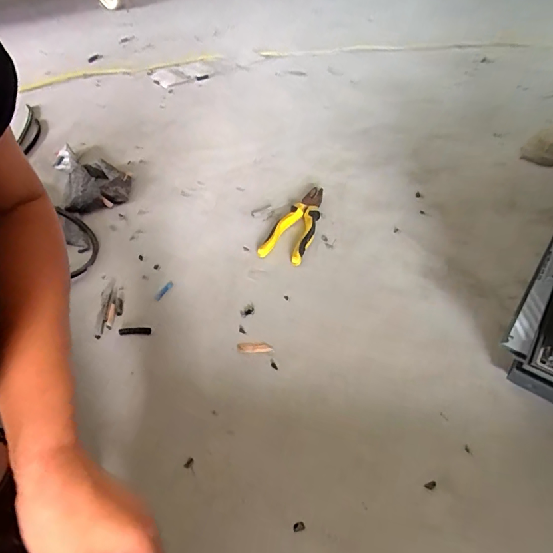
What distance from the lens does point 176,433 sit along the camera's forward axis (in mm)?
448

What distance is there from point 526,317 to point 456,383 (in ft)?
0.341

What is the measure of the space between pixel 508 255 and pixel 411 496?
0.390 metres

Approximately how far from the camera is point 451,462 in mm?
409

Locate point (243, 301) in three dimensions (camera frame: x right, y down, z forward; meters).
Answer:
(-0.046, 0.035, 0.576)

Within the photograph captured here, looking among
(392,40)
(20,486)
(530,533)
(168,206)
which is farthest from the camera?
(392,40)

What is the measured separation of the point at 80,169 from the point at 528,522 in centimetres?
82.9

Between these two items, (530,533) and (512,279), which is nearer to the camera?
(530,533)

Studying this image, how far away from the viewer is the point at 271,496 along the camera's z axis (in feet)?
1.291

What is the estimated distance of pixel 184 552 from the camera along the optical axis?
1.180 feet

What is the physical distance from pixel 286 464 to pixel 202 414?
0.357 feet

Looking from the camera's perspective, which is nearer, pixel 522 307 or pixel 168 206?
pixel 522 307

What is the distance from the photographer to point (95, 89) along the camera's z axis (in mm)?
1150

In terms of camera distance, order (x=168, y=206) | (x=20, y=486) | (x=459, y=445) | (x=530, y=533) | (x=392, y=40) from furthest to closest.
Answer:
(x=392, y=40) → (x=168, y=206) → (x=459, y=445) → (x=530, y=533) → (x=20, y=486)

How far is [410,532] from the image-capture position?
0.369 m

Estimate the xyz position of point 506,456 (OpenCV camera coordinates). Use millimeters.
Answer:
(227, 178, 413)

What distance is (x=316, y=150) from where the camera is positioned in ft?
2.789

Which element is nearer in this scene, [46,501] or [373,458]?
[46,501]

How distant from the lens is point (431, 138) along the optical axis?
89.7cm

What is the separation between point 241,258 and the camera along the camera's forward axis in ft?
2.113

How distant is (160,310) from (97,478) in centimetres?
31.1

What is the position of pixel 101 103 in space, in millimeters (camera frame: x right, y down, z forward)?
(-462, -457, 1103)
